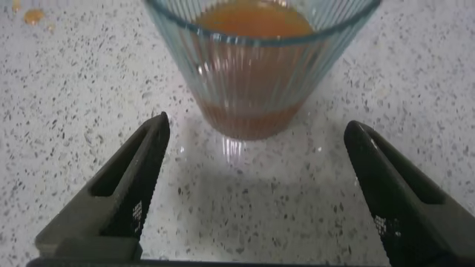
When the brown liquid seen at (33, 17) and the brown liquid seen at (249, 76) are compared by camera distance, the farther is the brown liquid seen at (33, 17).
